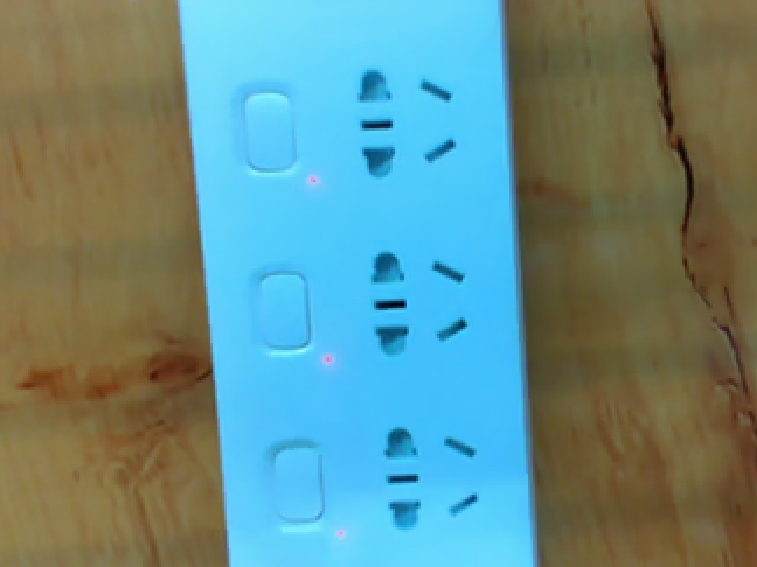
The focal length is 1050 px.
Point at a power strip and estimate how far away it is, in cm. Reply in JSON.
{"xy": [344, 47], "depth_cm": 24.4}
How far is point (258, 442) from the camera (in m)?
0.254
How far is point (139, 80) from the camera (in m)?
0.274
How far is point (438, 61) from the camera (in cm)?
24.4
